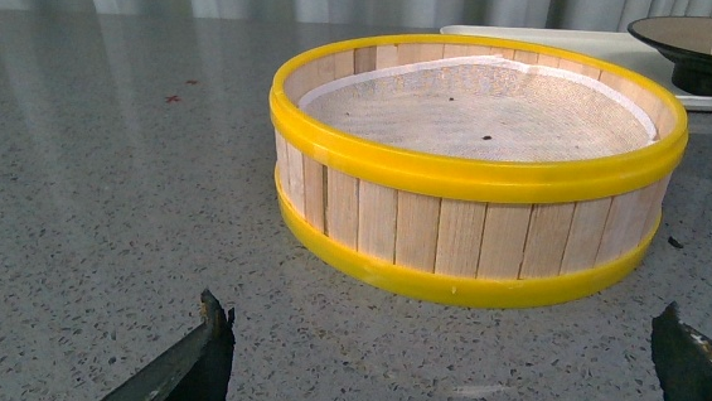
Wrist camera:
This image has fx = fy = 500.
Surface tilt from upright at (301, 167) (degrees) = 3
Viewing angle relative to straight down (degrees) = 60
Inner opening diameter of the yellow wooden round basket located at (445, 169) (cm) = 21.5
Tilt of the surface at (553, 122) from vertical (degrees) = 84
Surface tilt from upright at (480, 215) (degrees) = 2
